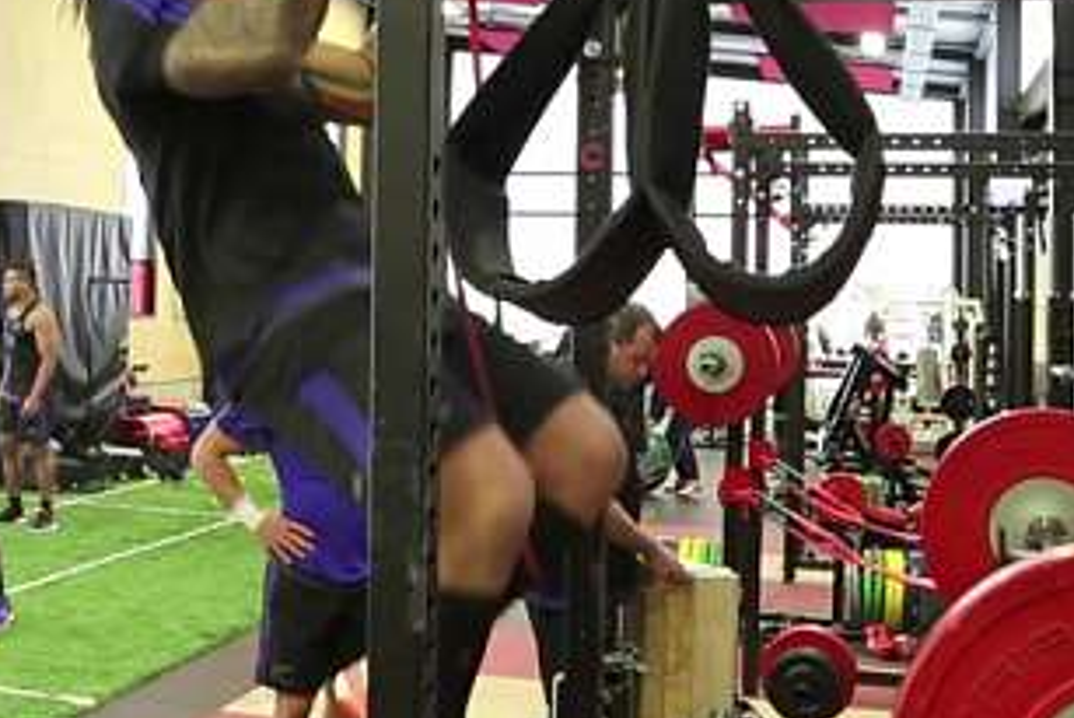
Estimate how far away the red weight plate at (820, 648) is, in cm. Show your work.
Opposite edges: (757, 665), (857, 665)
Actual span ≈ 18.4 cm
Span in the image = 857 - 757 = 100 px
Focal length ≈ 1490 px
Distance from the camera = focal length * actual span / span in the image = 1490 * 18.4 / 100 = 274.2 cm
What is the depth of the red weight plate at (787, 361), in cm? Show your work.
Opposite edges: (781, 327), (786, 390)
Actual span ≈ 20.7 cm
Span in the image = sqrt((786 - 781)^2 + (390 - 327)^2) = 63 px
Distance from the camera = focal length * actual span / span in the image = 1490 * 20.7 / 63 = 489.6 cm
